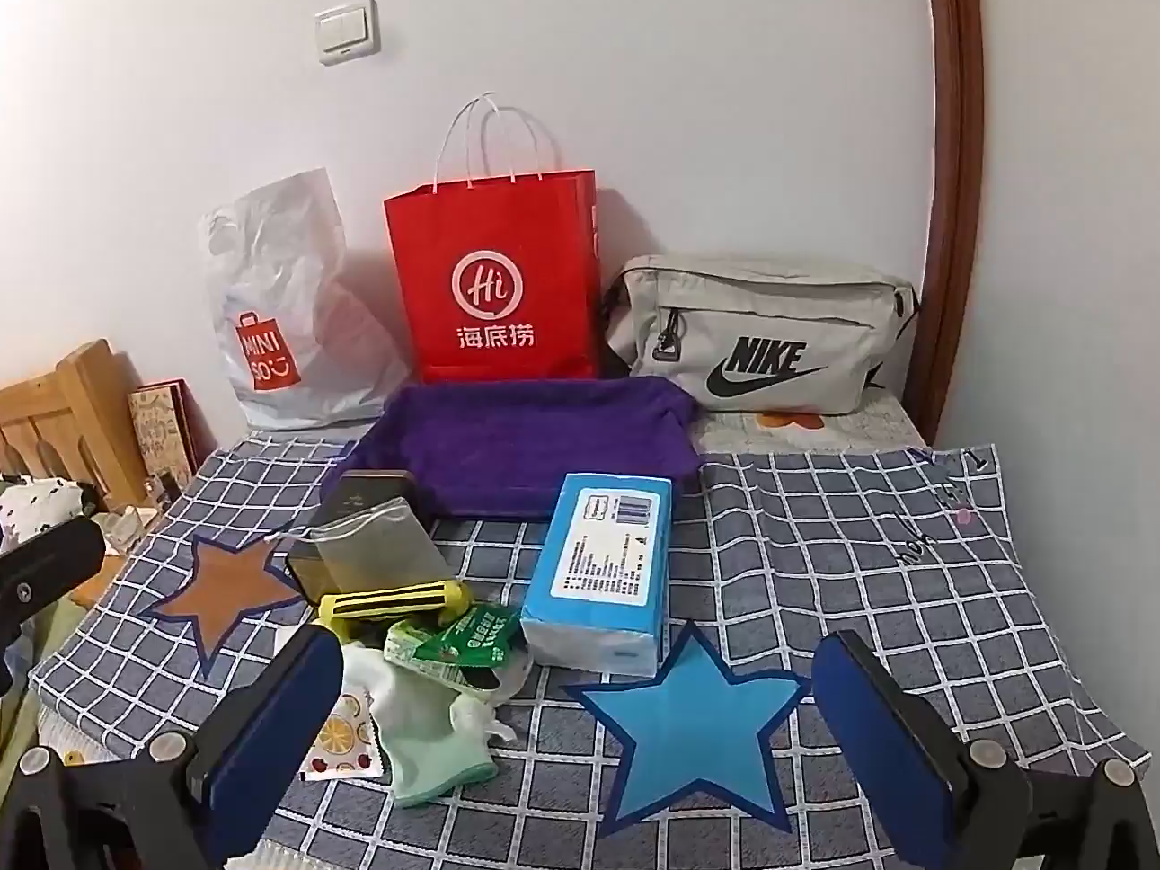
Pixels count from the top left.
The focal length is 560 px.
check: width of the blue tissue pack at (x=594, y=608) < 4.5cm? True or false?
False.
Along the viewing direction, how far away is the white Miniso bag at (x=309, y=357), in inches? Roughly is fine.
The camera is 23in from the white Miniso bag at (x=309, y=357).
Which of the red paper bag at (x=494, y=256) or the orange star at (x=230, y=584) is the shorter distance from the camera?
Going with the orange star.
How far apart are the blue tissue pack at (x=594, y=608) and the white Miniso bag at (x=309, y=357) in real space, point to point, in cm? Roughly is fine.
The distance is about 46cm.
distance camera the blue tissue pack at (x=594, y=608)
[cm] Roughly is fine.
35cm from the camera.
